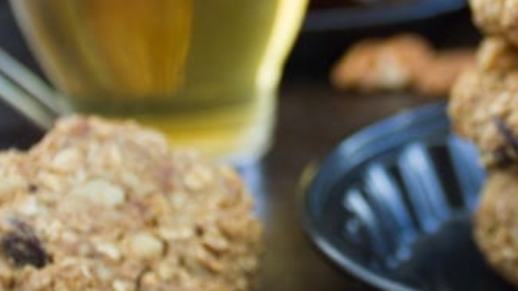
Which lies at the greater depth: the amber tea at pixel (174, 43) or the nut piece on table at pixel (399, 66)? -> the nut piece on table
Using depth, how far is the nut piece on table at pixel (399, 66) from the amber tea at pixel (174, 43) (inches)? -> about 4.6in
Relative to the camera, is the spot at (158, 97) nearer than the spot at (99, 171)? Yes or no? -> no
